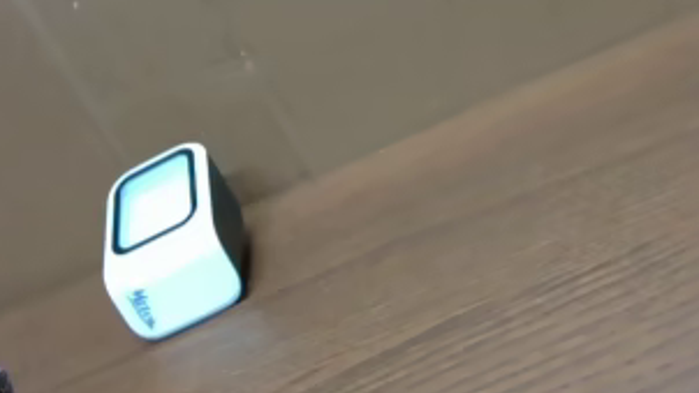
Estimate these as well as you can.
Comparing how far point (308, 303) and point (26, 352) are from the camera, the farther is point (26, 352).
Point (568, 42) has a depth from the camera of 61.0 cm.
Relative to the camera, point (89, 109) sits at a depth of 67.4 cm.
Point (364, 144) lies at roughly 67.0 cm from the camera.
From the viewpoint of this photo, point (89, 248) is 74.9 cm away.
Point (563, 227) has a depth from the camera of 44.0 cm.
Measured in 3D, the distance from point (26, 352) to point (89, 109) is 21.5 cm.
